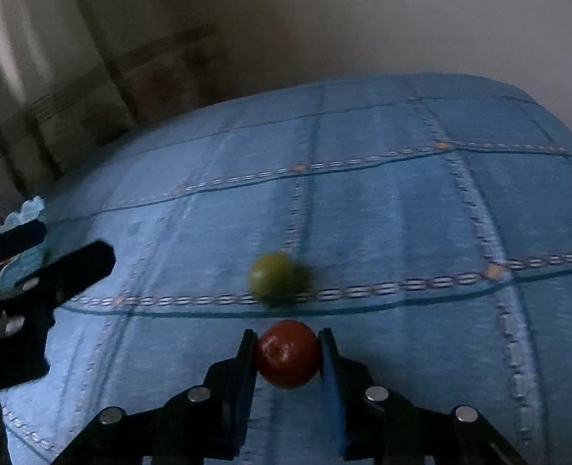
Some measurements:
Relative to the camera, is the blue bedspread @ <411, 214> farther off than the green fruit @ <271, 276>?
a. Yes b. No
a. Yes
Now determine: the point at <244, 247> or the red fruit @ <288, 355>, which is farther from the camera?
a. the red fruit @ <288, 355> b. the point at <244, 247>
b. the point at <244, 247>
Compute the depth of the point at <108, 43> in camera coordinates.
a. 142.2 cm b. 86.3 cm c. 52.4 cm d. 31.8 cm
c. 52.4 cm
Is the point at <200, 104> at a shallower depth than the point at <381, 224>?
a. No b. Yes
a. No
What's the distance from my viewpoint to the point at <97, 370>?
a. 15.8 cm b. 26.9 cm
a. 15.8 cm
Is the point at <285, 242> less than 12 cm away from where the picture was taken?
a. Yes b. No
b. No
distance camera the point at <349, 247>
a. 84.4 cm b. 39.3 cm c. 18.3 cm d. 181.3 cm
c. 18.3 cm
